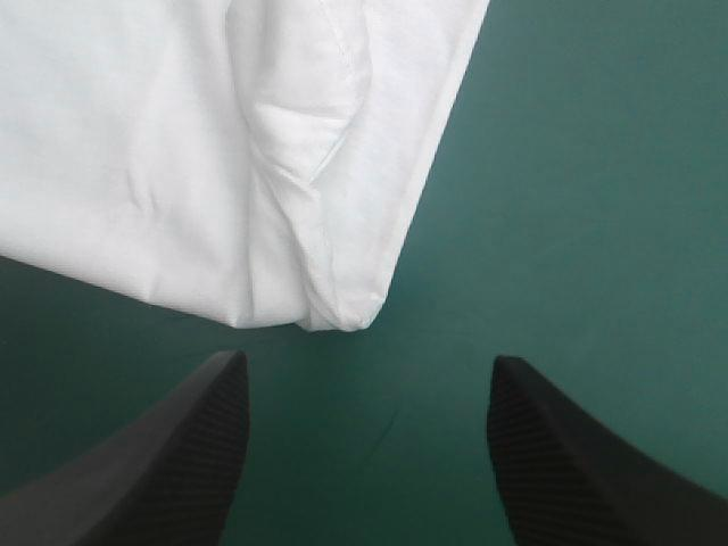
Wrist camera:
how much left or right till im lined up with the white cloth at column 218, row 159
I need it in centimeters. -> 6.6 cm to the left
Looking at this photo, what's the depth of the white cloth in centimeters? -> 25.1 cm
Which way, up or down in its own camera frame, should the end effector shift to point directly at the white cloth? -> up
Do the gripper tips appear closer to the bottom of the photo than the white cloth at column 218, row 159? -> yes
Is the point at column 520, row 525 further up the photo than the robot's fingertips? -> no
